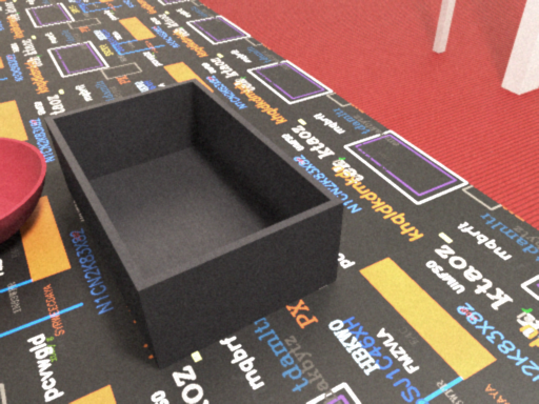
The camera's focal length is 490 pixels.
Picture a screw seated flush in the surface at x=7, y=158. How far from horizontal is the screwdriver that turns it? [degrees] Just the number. 28
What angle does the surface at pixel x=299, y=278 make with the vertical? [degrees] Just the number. 0
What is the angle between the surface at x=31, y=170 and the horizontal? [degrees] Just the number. 60
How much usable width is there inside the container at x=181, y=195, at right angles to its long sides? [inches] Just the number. 4.6
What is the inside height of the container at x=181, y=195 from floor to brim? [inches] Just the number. 2.5
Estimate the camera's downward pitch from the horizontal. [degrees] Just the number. 39
